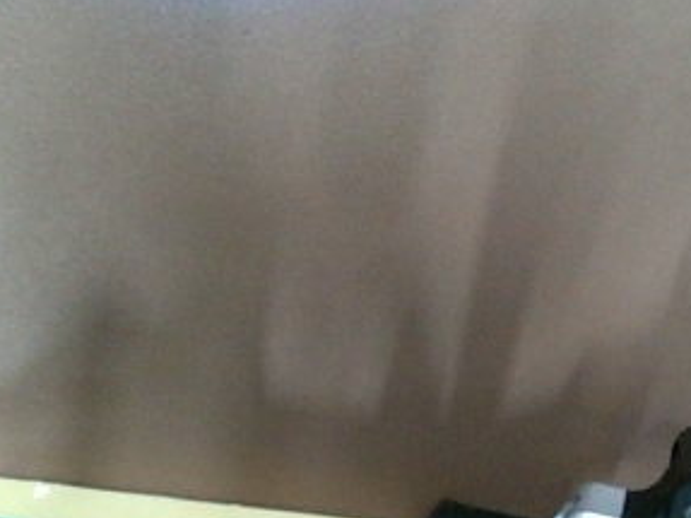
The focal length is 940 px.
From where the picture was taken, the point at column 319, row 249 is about 6.7 inches away.
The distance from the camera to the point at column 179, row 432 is 6.9 inches.
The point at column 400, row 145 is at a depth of 6.5 inches.
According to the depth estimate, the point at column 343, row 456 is 7.1 inches from the camera.
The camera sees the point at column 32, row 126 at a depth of 6.2 inches.
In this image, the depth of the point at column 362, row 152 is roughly 6.5 inches.
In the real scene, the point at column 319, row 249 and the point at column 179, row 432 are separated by 1.7 inches, point to point.
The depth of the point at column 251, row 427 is 7.0 inches.
